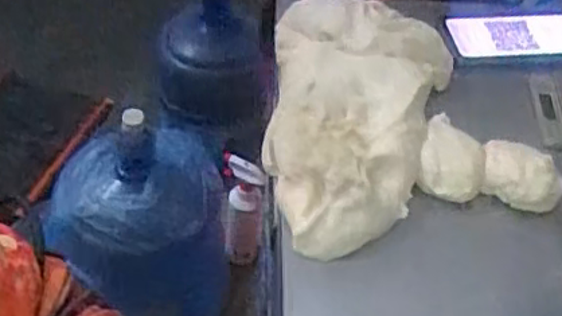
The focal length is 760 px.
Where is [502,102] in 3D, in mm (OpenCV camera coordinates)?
(253, -63, 872)

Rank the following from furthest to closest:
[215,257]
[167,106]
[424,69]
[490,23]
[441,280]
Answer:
1. [167,106]
2. [215,257]
3. [490,23]
4. [424,69]
5. [441,280]

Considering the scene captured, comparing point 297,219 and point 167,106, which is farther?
point 167,106

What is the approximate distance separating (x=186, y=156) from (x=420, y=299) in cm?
69.6

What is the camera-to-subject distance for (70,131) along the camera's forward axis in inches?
55.85

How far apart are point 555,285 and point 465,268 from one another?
8.2 cm

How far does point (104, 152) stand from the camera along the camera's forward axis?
1.21 metres

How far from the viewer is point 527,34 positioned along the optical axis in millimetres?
968

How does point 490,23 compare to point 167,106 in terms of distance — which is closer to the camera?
point 490,23

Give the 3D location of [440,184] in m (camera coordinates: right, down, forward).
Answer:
(0.149, 0.025, 0.716)

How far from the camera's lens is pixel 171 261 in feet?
4.04

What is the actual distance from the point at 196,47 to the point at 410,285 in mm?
893

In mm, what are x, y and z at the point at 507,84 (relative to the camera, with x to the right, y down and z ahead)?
(262, -86, 880)

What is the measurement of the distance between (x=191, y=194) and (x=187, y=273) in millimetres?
162

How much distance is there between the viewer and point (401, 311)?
25.32 inches

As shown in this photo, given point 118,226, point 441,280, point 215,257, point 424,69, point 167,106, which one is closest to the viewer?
point 441,280

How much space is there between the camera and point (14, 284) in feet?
1.01

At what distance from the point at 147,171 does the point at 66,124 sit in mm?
307

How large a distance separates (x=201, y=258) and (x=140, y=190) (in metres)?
0.19

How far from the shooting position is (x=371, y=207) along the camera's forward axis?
2.229ft

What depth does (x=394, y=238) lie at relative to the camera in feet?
2.28

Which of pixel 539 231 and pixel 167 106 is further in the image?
pixel 167 106

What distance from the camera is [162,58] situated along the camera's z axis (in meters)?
1.56
